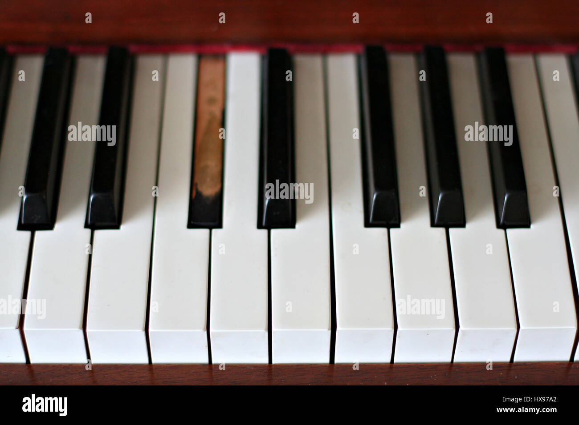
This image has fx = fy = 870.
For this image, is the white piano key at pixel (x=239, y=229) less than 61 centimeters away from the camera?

yes

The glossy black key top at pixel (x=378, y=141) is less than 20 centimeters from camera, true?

no

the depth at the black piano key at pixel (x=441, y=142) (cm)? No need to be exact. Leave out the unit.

35

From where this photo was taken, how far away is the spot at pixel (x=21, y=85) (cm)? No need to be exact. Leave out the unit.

37

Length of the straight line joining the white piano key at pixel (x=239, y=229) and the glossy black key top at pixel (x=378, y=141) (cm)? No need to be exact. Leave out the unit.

7

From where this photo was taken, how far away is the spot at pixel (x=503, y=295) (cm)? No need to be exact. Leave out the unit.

33

